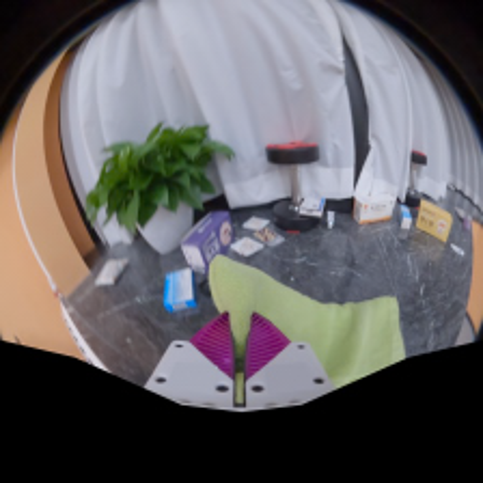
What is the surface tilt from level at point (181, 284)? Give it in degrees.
1
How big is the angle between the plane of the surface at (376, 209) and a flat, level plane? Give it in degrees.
81
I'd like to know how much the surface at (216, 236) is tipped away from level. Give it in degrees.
85
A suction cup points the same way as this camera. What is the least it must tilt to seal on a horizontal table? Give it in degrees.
56
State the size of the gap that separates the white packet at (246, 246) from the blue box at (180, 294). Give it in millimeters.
144
